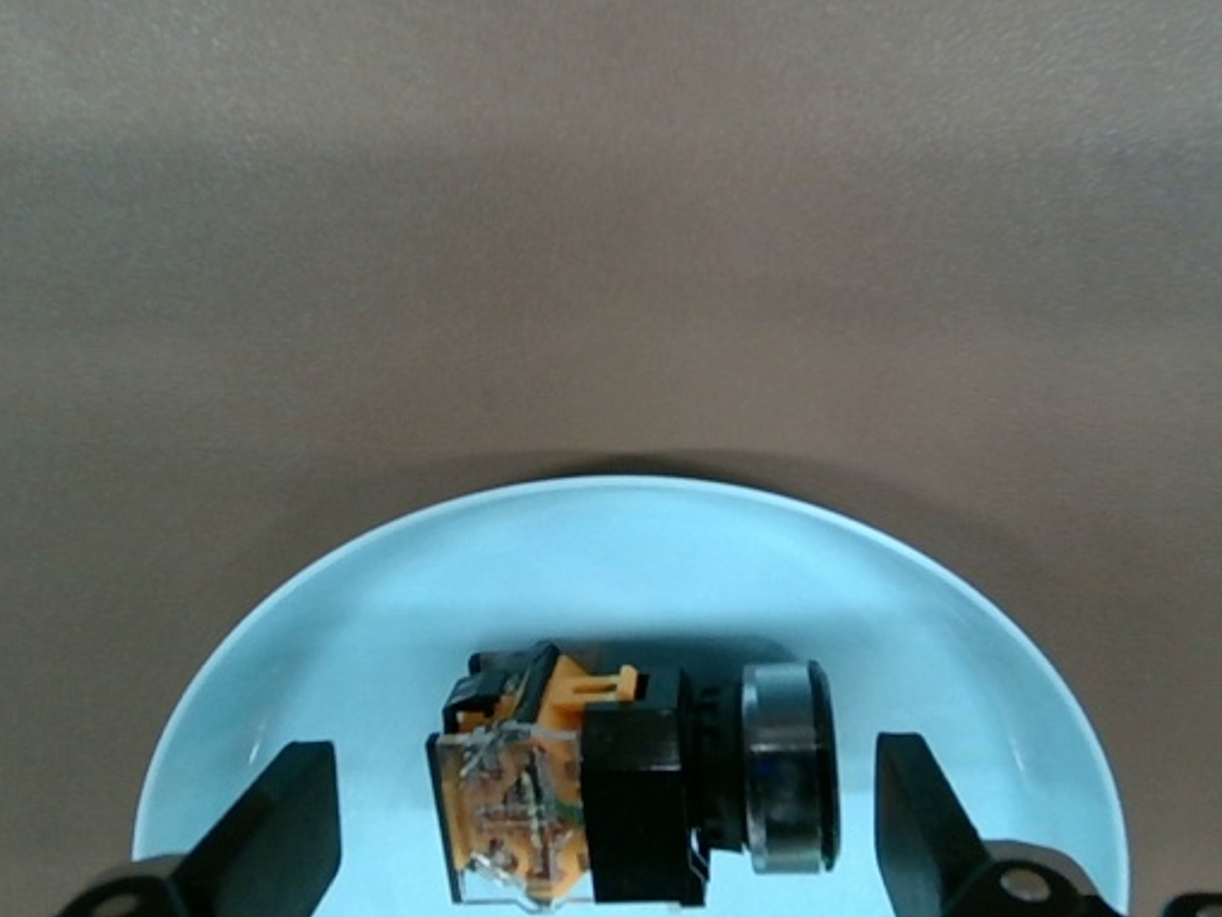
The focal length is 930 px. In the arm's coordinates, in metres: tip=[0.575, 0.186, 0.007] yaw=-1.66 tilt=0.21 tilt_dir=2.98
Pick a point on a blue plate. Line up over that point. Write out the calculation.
Blue plate: at (378, 615)
Going straight down, the gripper lands at: (611, 757)
Error right in the picture ≈ -0.044 m
Error up in the picture ≈ 0.020 m
Picture right, in the arm's axes = (cos(yaw), sin(yaw)) = (cos(-1.66), sin(-1.66)) = (-0.089, -0.996)
Picture up, in the arm's axes = (-sin(yaw), cos(yaw)) = (0.996, -0.089)
Move = error right × picture right + error up × picture up = -0.044 × (-0.089, -0.996) + 0.020 × (0.996, -0.089) = (0.024, 0.042) m
Goal = tip + move = (0.575, 0.186) + (0.024, 0.042) = (0.599, 0.228) m
Distance to move = √(0.024² + 0.042²) = 0.048 m
Lined up to begin with (within 0.02 m)? 0.048 ≥ 0.02, so no
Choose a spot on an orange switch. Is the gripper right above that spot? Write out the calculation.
Orange switch: at (618, 783)
Going straight down, the gripper lands at: (611, 757)
Error right in the picture ≈ 0.002 m
Error up in the picture ≈ 0.006 m (as if seen from straight overhead; perspective puts the point's pixel below the landing spot)
Picture right, in the arm's axes = (cos(yaw), sin(yaw)) = (cos(-1.66), sin(-1.66)) = (-0.089, -0.996)
Picture up, in the arm's axes = (-sin(yaw), cos(yaw)) = (0.996, -0.089)
Move = error right × picture right + error up × picture up = 0.002 × (-0.089, -0.996) + 0.006 × (0.996, -0.089) = (0.006, -0.003) m
Goal = tip + move = (0.575, 0.186) + (0.006, -0.003) = (0.581, 0.183) m
Distance to move = √(0.006² + (-0.003)²) = 0.007 m
Lined up (within 0.02 m)? 0.007 < 0.02, so yes
